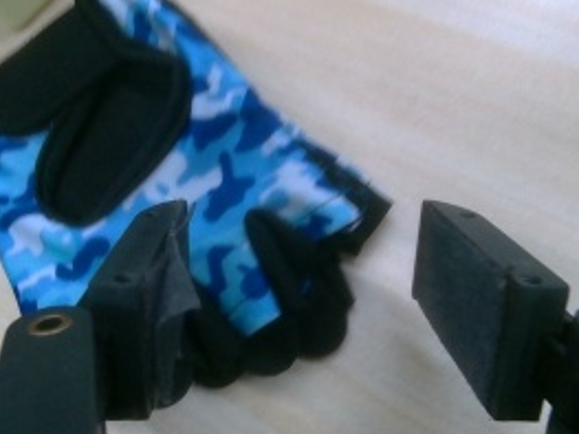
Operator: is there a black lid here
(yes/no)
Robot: no
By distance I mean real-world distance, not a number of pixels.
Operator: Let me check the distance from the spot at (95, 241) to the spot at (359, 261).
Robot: approx. 0.070 m
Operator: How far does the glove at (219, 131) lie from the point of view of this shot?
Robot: approx. 0.131 m
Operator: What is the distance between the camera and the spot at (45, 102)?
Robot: approx. 0.133 m
